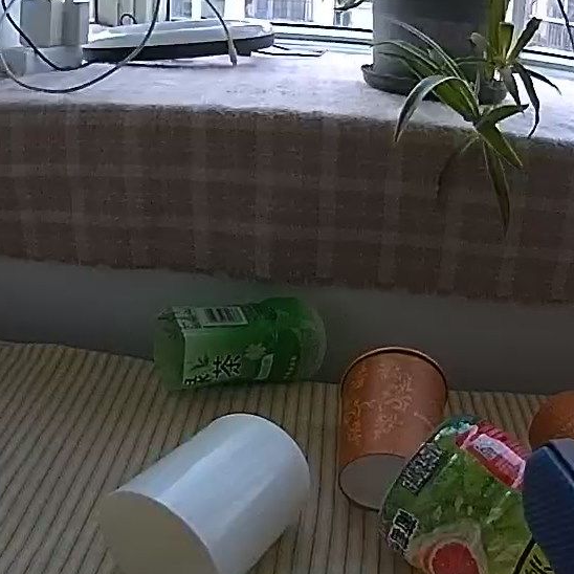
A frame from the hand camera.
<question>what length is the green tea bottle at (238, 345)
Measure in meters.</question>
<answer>0.124 meters</answer>
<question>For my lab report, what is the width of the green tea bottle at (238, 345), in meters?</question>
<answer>0.058 meters</answer>
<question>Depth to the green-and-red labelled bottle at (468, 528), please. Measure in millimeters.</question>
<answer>263 millimeters</answer>
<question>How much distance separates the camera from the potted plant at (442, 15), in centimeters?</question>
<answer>52.7 centimeters</answer>
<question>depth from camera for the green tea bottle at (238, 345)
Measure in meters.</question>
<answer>0.443 meters</answer>
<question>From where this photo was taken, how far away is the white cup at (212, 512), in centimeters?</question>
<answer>26.9 centimeters</answer>
